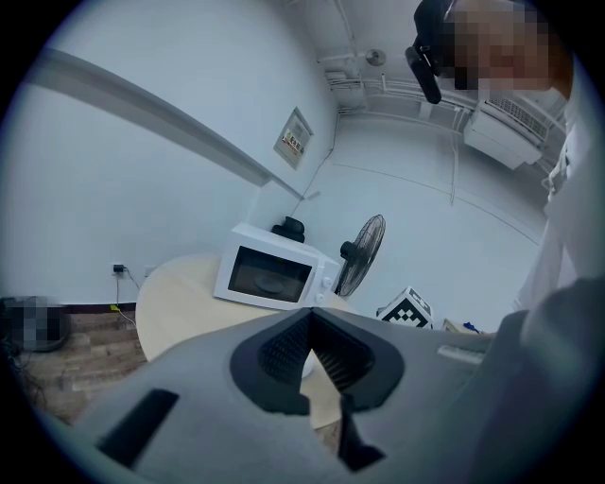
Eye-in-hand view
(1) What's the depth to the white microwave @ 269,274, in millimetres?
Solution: I'd estimate 483 mm.
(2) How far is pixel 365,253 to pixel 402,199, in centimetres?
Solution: Around 88.8 cm, point to point.
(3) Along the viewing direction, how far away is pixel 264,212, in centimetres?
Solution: Roughly 150.8 cm from the viewpoint.
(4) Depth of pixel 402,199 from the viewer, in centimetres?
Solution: 145.1 cm.
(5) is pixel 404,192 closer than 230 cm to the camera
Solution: Yes
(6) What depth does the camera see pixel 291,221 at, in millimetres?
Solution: It's 1728 mm away.
